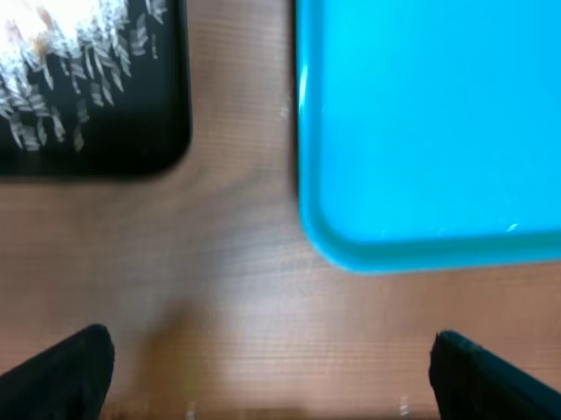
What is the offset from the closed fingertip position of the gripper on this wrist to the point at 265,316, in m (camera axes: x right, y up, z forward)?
(-0.007, -0.039, 0.165)

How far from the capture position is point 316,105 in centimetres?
20.5

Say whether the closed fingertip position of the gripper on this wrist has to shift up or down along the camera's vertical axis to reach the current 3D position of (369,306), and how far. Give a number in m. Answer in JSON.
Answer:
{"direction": "down", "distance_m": 0.034}

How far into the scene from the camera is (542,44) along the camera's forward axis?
0.214m

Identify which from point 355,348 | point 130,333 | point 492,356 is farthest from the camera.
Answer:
point 355,348

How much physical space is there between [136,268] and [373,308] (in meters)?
0.163

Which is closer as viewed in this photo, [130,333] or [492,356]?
[492,356]

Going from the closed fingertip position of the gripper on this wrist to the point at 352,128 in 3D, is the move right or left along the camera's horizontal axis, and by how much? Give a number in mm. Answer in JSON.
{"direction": "right", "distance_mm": 44}

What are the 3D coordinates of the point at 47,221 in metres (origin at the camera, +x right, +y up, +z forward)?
(-0.135, -0.006, 0.216)

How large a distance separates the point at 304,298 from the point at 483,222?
12.9 cm

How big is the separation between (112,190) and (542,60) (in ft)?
0.842

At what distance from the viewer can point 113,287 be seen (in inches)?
9.33

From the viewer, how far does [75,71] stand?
18.7 cm

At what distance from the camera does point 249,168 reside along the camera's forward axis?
0.220 m

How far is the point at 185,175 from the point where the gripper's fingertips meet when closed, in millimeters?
143

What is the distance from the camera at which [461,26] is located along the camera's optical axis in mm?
205

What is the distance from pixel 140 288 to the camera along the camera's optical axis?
0.239 meters

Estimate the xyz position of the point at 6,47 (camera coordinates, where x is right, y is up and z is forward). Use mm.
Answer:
(-132, 78, 178)

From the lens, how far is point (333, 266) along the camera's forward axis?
0.252 meters

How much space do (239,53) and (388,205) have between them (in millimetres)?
126

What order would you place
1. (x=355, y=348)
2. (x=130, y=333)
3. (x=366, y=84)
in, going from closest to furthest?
1. (x=366, y=84)
2. (x=130, y=333)
3. (x=355, y=348)

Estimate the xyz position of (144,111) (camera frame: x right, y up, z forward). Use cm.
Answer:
(-7.2, 5.2, 19.9)

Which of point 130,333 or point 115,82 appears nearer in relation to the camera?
point 115,82

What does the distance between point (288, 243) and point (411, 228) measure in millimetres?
81

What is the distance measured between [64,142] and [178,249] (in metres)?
0.086

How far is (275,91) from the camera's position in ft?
0.678

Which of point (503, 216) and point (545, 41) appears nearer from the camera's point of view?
point (545, 41)
